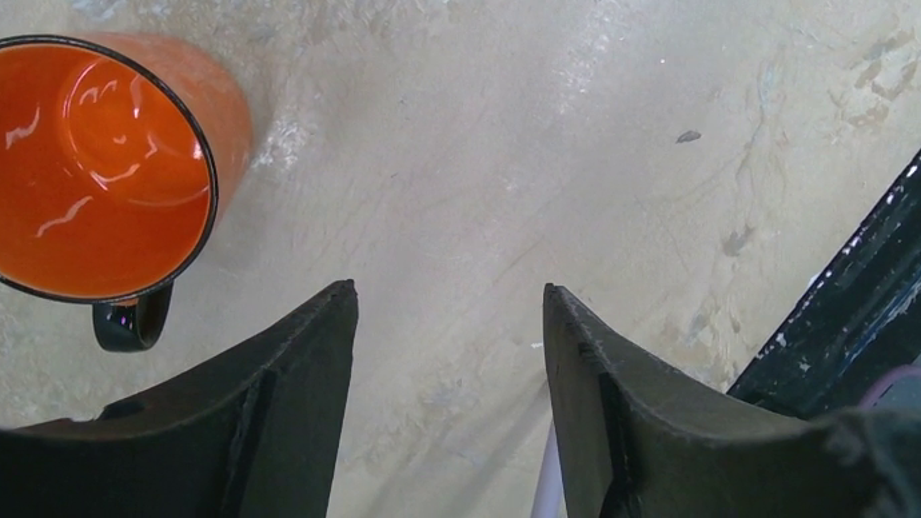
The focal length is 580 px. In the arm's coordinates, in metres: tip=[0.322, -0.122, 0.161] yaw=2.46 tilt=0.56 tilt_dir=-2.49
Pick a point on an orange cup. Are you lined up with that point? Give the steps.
Orange cup: at (80, 147)
Going straight down, the gripper lands at: (417, 163)
Gap right in the image ≈ -0.149 m
Gap up in the image ≈ 0.013 m
Image right, in the arm's axes = (cos(yaw), sin(yaw)) = (cos(2.46), sin(2.46)) = (-0.777, 0.630)
Image up, in the arm's axes = (-sin(yaw), cos(yaw)) = (-0.630, -0.777)
Move = gap right · image right + gap up · image up = -0.149 · (-0.777, 0.630) + 0.013 · (-0.630, -0.777) = (0.108, -0.104) m
New position = tip + move = (0.322, -0.122) + (0.108, -0.104) = (0.430, -0.226) m
Length of the move = √(0.108² + (-0.104)²) = 0.150 m
Lined up (within 0.02 m)? 0.150 ≥ 0.02, so no
